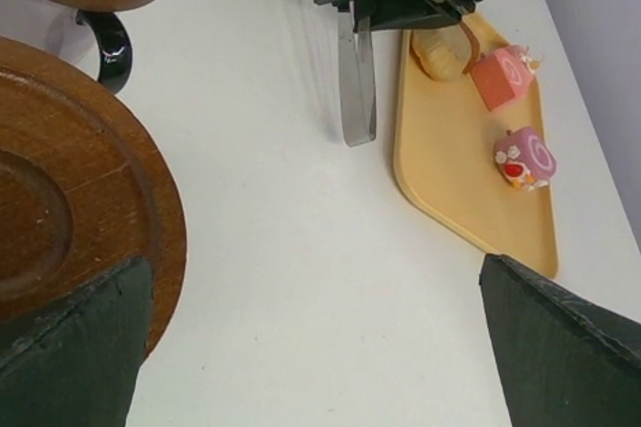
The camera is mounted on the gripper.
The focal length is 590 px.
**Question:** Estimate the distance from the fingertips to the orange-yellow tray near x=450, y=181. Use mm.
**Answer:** 393

